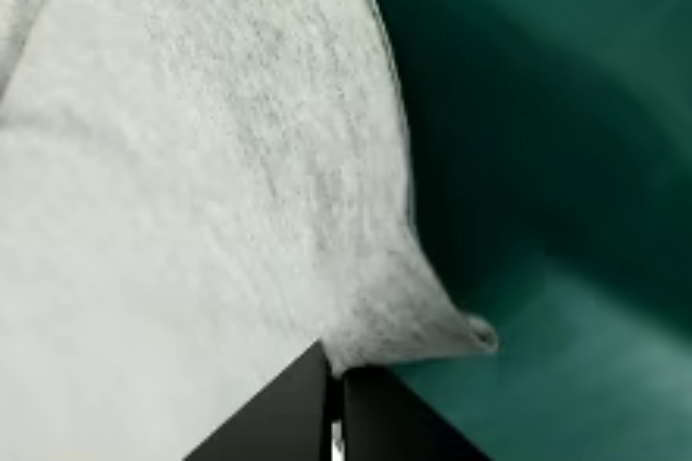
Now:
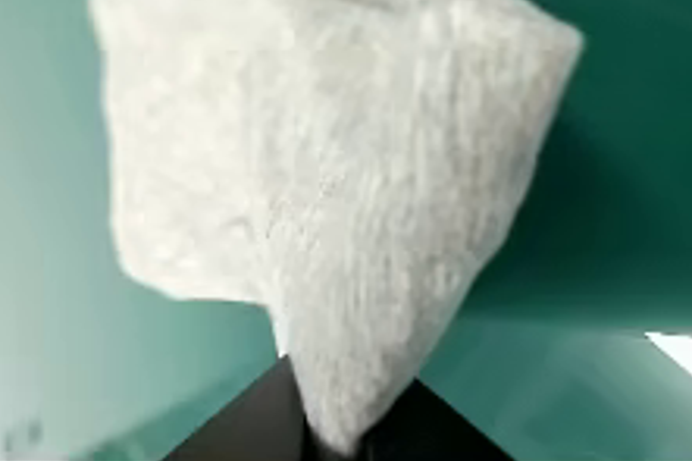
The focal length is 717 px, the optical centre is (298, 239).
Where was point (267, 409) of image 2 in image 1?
on the gripper
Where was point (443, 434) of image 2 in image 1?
on the gripper
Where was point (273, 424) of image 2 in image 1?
on the gripper
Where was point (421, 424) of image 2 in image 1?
on the gripper
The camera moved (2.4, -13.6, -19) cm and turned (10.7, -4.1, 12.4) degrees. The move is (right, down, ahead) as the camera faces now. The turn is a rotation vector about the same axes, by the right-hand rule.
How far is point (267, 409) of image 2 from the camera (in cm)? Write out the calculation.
Same point in image 1: it moves with the camera, so can't triangulate
Depth by eye: about 15.0 cm
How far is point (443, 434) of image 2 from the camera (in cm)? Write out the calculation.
Same point in image 1: it moves with the camera, so can't triangulate
Depth by eye: about 13.5 cm
